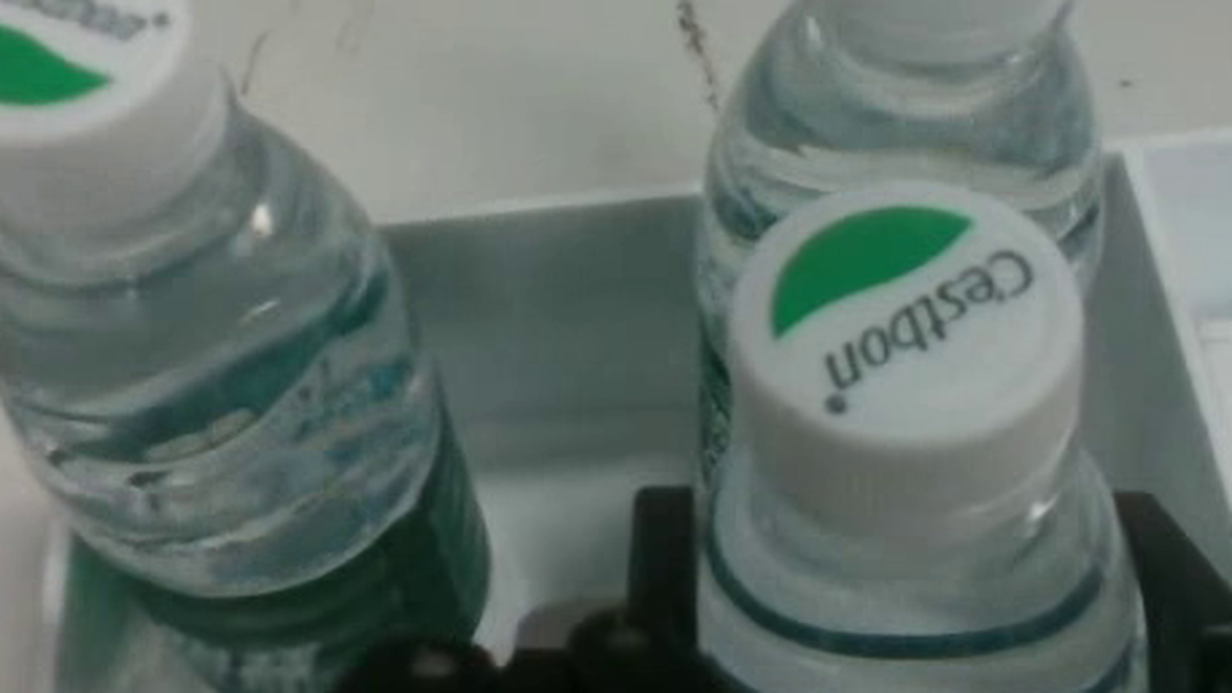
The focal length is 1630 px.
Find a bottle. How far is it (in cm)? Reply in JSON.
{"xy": [222, 392], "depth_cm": 21.3}
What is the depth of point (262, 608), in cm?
24.9
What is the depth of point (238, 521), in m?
0.229
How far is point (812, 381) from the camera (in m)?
0.143
